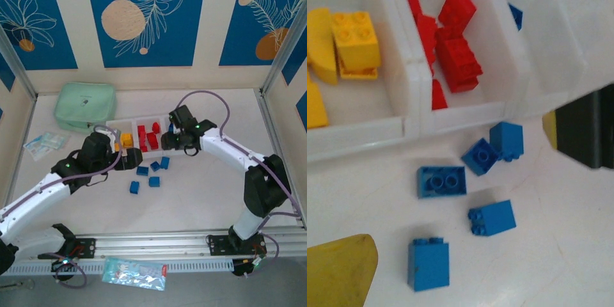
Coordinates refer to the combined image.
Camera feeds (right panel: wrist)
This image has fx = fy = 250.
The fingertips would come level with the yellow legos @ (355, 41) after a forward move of 6 inches.
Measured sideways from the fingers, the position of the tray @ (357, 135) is 5 inches to the left.
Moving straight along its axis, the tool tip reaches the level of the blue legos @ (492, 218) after 6 inches.
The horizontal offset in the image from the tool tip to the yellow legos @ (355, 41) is 5 inches to the left.
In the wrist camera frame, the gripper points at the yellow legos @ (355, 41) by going up.
